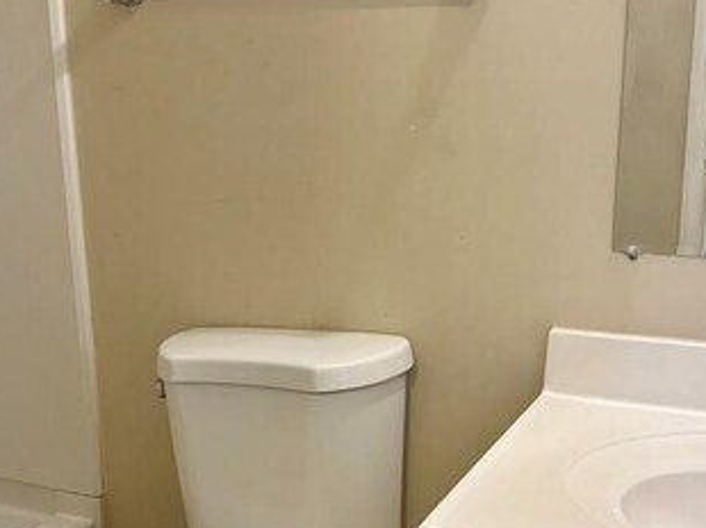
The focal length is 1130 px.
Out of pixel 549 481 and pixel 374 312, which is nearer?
pixel 549 481

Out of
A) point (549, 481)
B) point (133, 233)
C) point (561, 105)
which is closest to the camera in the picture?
point (549, 481)

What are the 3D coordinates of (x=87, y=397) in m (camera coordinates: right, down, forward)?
(-0.51, 0.26, 2.13)

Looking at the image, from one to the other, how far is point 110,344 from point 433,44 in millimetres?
833

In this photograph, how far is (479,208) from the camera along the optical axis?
1777mm

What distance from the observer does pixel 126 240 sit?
205 centimetres

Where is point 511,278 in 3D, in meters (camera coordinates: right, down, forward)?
(0.24, 0.02, 1.78)

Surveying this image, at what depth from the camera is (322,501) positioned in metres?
1.82

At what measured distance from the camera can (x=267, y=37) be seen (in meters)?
1.86

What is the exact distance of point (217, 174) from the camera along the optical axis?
6.37ft

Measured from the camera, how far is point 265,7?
185 cm

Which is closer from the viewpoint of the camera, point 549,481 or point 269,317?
point 549,481

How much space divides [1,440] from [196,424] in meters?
0.58

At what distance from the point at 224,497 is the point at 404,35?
0.80 m

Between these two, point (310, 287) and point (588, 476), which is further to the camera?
point (310, 287)

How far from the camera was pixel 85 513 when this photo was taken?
218 cm

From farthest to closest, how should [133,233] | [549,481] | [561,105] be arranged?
[133,233], [561,105], [549,481]

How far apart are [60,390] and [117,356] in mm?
142

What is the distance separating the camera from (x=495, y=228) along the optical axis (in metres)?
1.77

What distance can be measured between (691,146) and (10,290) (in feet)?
4.07

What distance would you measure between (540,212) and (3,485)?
1237 millimetres

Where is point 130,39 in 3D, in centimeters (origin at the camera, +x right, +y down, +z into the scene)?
(-38, -39, 195)

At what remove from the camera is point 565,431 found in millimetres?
1594
